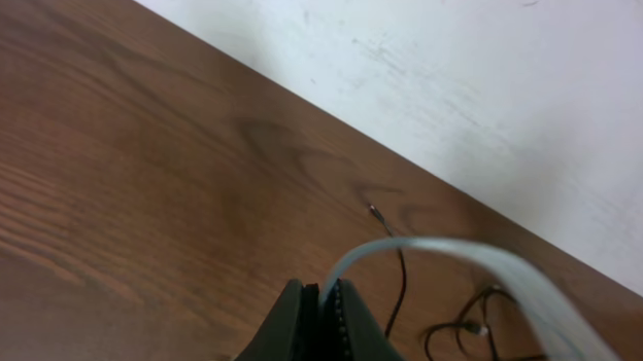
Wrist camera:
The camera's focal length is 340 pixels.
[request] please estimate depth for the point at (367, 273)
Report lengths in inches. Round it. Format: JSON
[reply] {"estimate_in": 19}
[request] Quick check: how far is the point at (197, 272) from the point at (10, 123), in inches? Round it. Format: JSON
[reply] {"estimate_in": 10}
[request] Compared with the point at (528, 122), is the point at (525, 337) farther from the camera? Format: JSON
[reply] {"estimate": true}
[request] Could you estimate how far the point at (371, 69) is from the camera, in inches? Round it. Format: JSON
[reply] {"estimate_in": 18}
